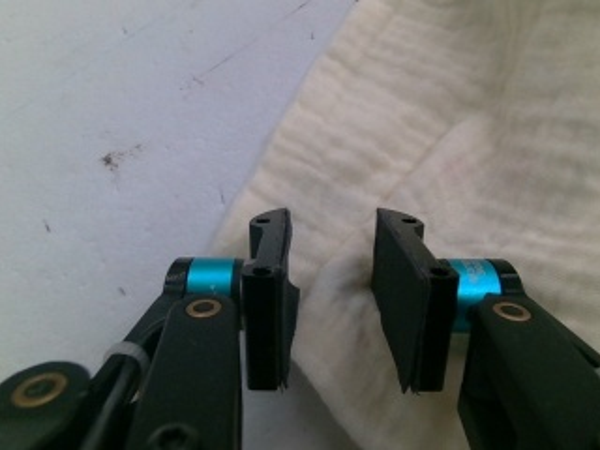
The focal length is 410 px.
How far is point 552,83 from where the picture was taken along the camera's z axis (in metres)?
0.136

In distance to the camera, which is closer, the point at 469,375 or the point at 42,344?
the point at 469,375

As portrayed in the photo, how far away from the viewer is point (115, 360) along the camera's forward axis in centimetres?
6.3

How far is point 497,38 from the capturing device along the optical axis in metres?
0.151

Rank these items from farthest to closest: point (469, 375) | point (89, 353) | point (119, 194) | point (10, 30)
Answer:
1. point (10, 30)
2. point (119, 194)
3. point (89, 353)
4. point (469, 375)

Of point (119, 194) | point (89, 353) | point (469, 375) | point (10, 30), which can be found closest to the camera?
point (469, 375)

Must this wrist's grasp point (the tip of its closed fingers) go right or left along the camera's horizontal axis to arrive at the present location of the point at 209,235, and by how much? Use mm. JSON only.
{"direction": "left", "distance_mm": 35}

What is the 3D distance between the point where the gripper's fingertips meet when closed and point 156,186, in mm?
58

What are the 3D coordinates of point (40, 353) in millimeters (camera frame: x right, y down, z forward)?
(-68, 34, 104)

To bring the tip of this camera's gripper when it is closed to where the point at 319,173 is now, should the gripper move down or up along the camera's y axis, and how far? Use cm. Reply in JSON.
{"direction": "up", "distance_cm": 2.2}

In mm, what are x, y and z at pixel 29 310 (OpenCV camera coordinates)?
(-74, 23, 108)

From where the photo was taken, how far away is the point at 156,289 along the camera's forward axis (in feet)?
0.368

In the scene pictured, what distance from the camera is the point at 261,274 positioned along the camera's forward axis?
2.86 inches

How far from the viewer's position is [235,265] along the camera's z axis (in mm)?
83

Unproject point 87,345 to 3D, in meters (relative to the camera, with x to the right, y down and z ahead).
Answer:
(-0.056, 0.032, 0.105)

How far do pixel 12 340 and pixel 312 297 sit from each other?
81 mm

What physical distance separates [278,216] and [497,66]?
0.346 ft

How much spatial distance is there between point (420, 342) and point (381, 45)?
0.121 m

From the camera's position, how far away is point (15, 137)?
13.2 centimetres

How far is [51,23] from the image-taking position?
15.4cm

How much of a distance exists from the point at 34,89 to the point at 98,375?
0.125m

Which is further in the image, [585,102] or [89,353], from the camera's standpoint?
[585,102]

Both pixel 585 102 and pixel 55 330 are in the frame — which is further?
pixel 585 102

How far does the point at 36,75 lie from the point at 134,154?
0.053 m

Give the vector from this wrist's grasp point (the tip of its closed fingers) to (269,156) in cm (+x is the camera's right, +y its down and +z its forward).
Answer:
(-1.8, -2.9, 1.9)

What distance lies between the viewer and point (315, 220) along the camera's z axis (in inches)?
4.11
